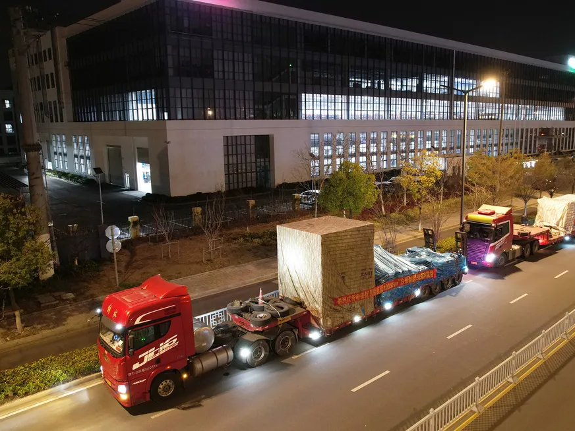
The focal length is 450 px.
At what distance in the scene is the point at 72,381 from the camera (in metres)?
12.8

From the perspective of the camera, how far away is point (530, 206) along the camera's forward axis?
41226 millimetres

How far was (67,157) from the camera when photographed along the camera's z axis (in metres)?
66.5

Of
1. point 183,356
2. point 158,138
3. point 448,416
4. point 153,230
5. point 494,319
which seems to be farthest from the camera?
point 158,138

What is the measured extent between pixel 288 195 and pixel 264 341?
33.5m

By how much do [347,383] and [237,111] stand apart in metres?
41.0

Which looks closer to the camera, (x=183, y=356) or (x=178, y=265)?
(x=183, y=356)

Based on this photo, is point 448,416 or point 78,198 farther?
point 78,198

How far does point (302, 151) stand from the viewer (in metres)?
53.5

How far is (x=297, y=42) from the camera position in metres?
54.0

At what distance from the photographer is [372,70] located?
62256mm

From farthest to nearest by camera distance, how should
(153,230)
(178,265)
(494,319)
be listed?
(153,230), (178,265), (494,319)

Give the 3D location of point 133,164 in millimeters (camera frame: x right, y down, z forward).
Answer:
(-16917, -5622, 50205)

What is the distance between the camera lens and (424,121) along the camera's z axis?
67.9 m

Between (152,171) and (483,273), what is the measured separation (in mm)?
34364

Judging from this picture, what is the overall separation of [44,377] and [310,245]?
8433mm

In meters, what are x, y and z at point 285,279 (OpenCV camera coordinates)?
(-0.08, 2.22, 15.72)

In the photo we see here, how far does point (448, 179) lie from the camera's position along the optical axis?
45.5 metres

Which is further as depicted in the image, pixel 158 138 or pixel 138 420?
pixel 158 138

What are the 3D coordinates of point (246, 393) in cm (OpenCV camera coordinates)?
(-108, 476, 1213)

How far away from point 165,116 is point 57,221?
15.3m

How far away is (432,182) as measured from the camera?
31.9m

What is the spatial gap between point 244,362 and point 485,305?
10.3 m
